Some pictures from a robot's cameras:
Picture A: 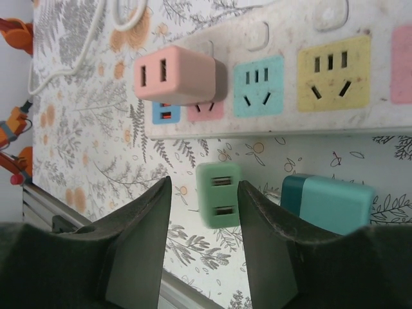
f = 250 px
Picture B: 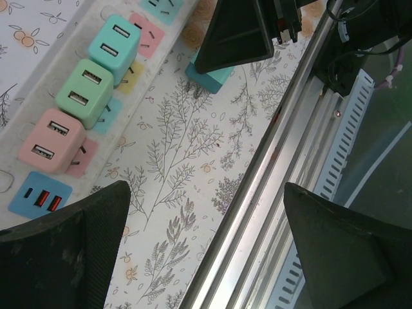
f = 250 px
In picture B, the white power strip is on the left.
